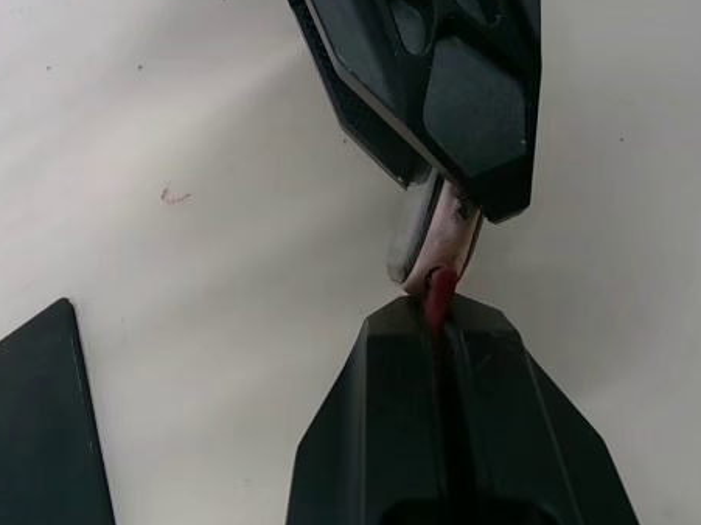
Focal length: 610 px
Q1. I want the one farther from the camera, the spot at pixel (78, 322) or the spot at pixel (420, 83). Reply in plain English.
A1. That's the spot at pixel (78, 322).

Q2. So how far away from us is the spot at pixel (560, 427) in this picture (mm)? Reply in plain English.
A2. Roughly 66 millimetres.

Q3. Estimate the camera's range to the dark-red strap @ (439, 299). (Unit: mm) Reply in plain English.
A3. I'd say 86 millimetres.

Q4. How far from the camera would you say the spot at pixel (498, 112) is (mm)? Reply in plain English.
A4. That's 76 millimetres.

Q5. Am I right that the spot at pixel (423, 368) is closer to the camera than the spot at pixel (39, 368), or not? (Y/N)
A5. Y

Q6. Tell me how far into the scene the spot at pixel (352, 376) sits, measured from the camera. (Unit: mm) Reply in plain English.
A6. Maybe 74 millimetres.

